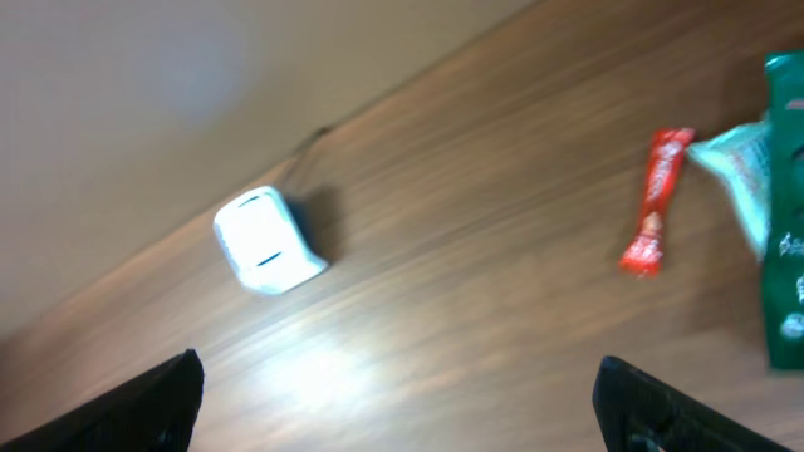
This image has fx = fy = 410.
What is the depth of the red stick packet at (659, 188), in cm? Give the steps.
True span ≈ 15.6 cm
Edges: (637, 273), (676, 128)
Apparent span = √((676 − 637)² + (273 − 128)²) = 150 px
Distance = focal length × true span ÷ apparent span = 410 × 15.6 ÷ 150 = 42.6 cm
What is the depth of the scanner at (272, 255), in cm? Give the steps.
True span ≈ 14.1 cm
Edges: (234, 198), (293, 287)
Apparent span = √((293 − 234)² + (287 − 198)²) = 107 px
Distance = focal length × true span ÷ apparent span = 410 × 14.1 ÷ 107 = 54.0 cm
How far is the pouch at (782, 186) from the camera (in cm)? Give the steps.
True span ≈ 28.3 cm
Edges: (782, 52), (782, 369)
Apparent span = 369 − 52 = 317 px
Distance = focal length × true span ÷ apparent span = 410 × 28.3 ÷ 317 = 36.6 cm
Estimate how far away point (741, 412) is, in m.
0.354
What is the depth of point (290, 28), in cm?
43.0
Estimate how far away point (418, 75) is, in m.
0.565
